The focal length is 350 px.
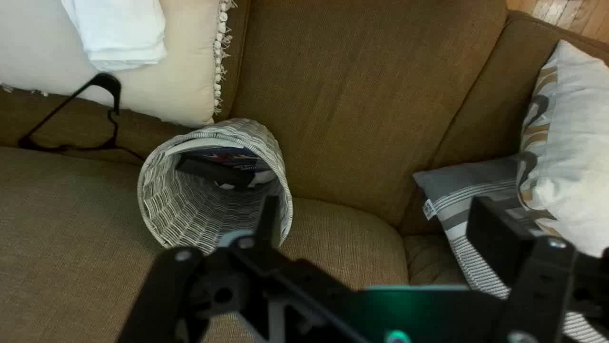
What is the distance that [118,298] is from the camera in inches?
24.38

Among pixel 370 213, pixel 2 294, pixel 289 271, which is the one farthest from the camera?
pixel 370 213

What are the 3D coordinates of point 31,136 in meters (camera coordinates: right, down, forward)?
(-0.622, -0.083, 0.790)

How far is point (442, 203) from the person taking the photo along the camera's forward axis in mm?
852

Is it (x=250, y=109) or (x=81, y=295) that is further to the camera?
(x=250, y=109)

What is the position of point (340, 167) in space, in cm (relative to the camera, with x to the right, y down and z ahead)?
(9.0, -1.5, 91.4)

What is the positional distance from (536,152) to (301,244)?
537 mm

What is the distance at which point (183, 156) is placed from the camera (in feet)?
2.40

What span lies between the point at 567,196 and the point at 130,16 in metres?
0.80

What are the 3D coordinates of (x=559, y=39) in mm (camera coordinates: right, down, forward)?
(582, -308, 804)

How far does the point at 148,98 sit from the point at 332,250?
51.8 cm

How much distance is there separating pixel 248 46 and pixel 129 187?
0.42 metres

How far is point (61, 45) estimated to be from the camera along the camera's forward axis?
618 millimetres

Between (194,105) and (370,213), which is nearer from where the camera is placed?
(194,105)

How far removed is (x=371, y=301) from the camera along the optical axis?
8.2 cm

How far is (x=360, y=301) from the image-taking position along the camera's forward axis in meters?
0.08

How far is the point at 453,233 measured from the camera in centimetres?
82.1

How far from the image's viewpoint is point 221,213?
770mm

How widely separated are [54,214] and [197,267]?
2.533ft

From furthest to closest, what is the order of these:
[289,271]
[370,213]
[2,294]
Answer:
[370,213]
[2,294]
[289,271]

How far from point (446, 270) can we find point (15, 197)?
38.59 inches

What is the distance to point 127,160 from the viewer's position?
81.9 centimetres
